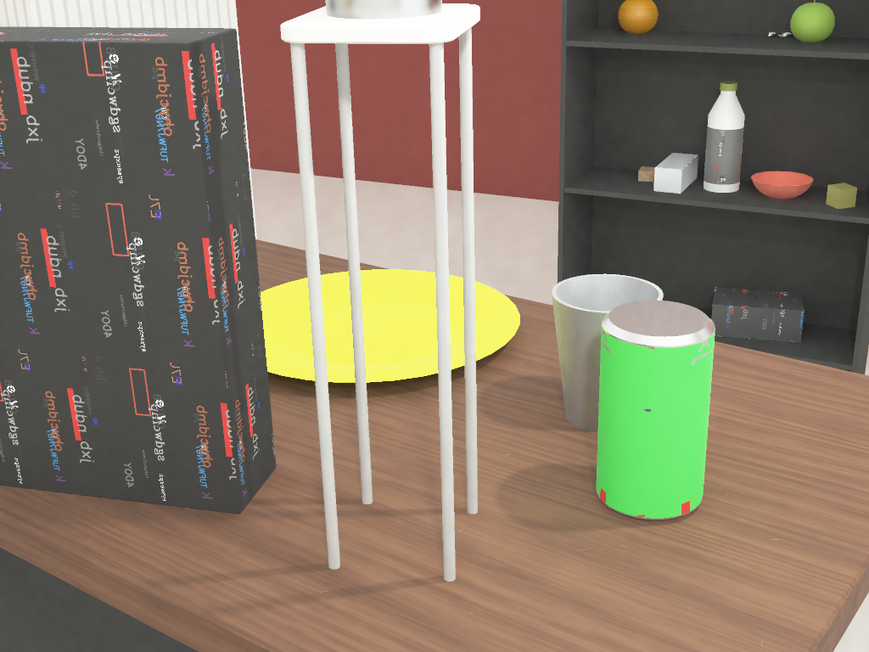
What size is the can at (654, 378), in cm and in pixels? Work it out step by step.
Physical span ≈ 13.3 cm
Endpoints: (644, 521), (660, 300)
Apparent span = sqrt((660 - 644)^2 + (521 - 300)^2) = 222 px
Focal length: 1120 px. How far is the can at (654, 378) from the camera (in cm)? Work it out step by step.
Depth = focal length * physical span / apparent span = 1120 * 13.3 / 222 = 67.1 cm
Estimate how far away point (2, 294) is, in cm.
68.0
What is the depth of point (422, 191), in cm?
414.8
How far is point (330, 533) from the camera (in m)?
0.632
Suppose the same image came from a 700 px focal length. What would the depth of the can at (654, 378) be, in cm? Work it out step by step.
Depth = focal length * physical span / apparent span = 700 * 13.3 / 222 = 41.9 cm
